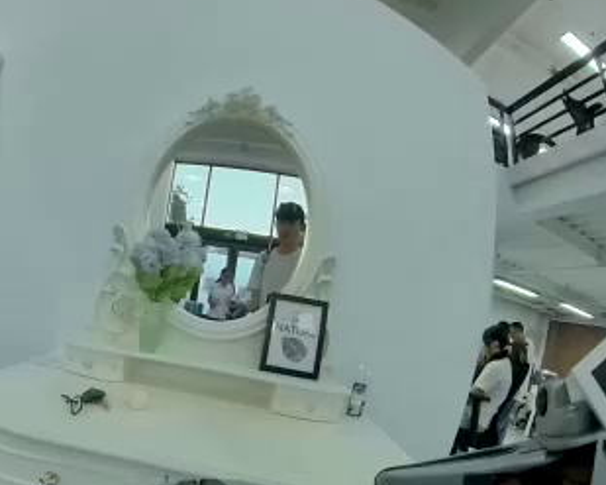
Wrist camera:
**Question:** Let me know the depth of the point at 295,432. Report lengths in centimetres. A rough figure will do.
**Answer:** Around 55 cm

**Question:** Depth difference? the point at 212,299 vs. the point at 159,372. Report lengths in centimetres. A rough figure will do.
**Answer:** Around 20 cm

**Question:** Could you estimate how far the point at 201,107 is from the camera? Report lengths in centimetres. A rough figure will do.
**Answer:** Around 87 cm

**Question:** Who's farther from the camera here, the point at 391,319 or the point at 132,409?
**Answer:** The point at 391,319

**Question:** Camera distance of the point at 193,415? Report lengths in centimetres. A rough figure will do.
**Answer:** Around 50 cm

**Question:** I'd like to know the distance between the point at 391,319 and the point at 295,432. Report lengths in centimetres. A rough figure will do.
**Answer:** Around 45 cm

**Question:** Could you tell me how far apart the point at 159,372 and the point at 212,299 really are? Report lengths in centimetres. A rough figure will do.
**Answer:** Around 27 cm

